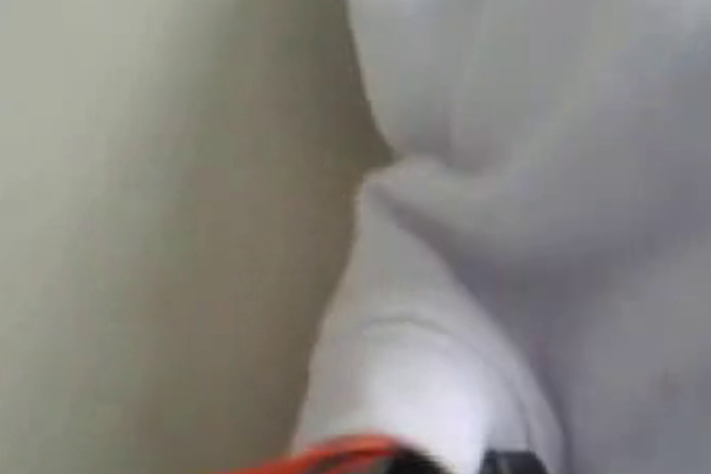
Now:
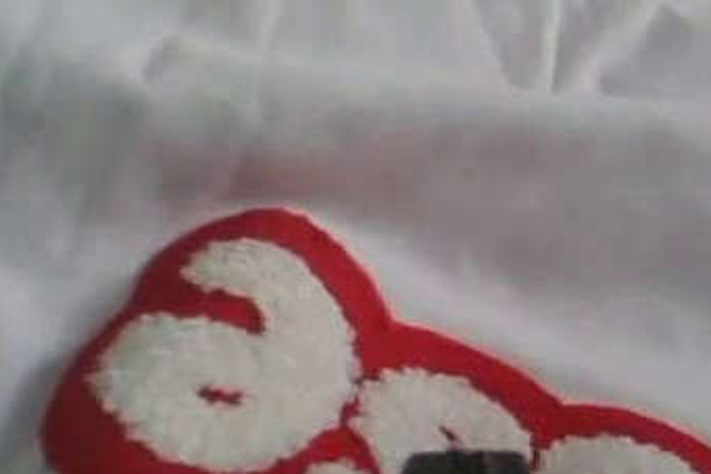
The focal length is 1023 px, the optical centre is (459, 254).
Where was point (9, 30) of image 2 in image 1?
out of view
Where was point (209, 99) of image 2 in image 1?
out of view
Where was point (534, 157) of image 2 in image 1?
out of view
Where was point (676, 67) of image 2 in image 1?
out of view
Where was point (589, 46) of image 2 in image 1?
out of view
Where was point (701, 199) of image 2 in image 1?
out of view
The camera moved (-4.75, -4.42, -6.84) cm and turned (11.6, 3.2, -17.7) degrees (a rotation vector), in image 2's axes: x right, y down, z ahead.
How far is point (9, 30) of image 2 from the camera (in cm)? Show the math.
Match in image 1: out of view, so can't triangulate
Depth by eye ≈ 18.5 cm
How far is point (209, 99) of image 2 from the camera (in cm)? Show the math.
Match in image 1: out of view, so can't triangulate
Depth by eye ≈ 20.0 cm
